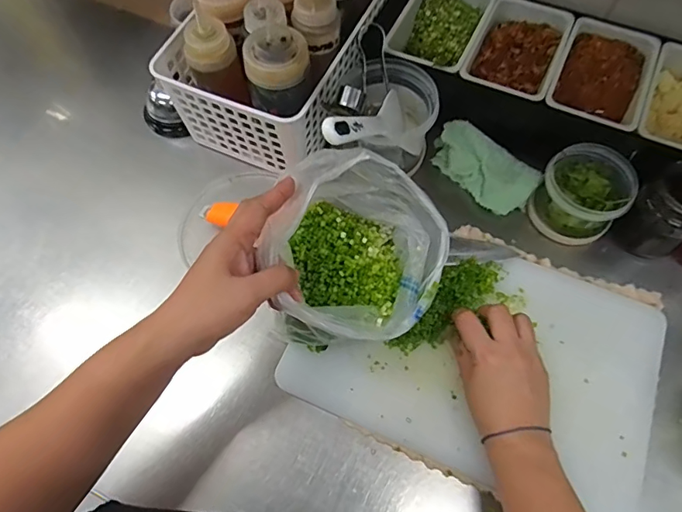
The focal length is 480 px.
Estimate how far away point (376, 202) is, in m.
0.348
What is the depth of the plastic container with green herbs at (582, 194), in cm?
49.3
